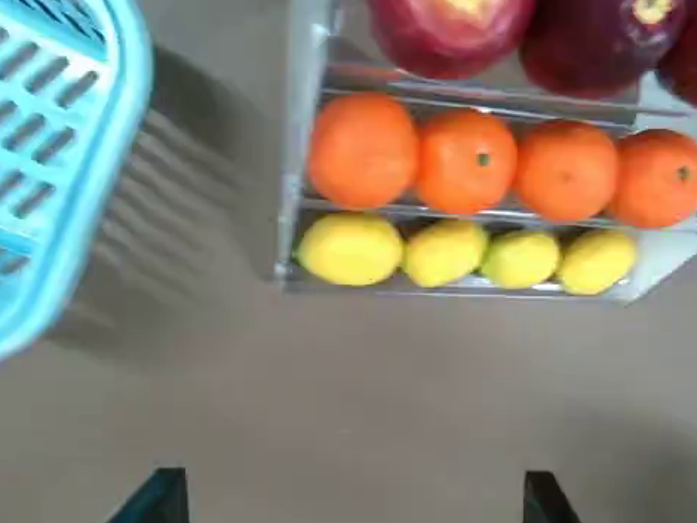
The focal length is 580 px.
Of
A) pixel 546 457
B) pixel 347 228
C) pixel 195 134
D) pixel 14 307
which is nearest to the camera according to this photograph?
pixel 14 307

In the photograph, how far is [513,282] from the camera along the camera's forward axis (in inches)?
19.91

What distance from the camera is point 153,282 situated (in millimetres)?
501

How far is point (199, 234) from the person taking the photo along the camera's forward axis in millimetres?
501

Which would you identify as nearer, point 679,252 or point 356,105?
point 356,105

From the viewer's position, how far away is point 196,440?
531mm

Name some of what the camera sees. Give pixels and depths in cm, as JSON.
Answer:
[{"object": "basket", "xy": [0, 150], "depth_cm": 46.5}]

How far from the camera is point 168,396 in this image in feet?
1.705

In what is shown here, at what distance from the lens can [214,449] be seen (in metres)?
0.535

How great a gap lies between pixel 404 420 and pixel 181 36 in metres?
0.395

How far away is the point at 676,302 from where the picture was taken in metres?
0.595

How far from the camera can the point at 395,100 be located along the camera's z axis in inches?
14.21

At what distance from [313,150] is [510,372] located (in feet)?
1.128

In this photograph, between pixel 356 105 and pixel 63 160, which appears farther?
pixel 63 160

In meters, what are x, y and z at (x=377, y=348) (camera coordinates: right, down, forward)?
(0.028, 0.084, 0.545)

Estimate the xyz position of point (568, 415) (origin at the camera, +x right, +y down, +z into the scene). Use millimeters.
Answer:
(237, 166, 596)

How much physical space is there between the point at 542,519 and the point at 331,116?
0.274m

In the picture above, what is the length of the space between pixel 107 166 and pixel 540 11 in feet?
0.765
